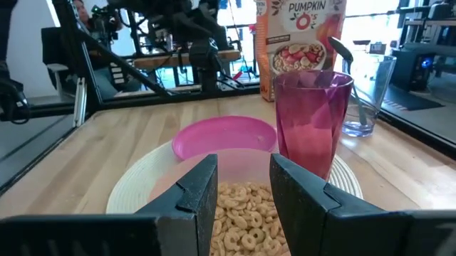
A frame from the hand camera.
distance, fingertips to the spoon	37.3 centimetres.
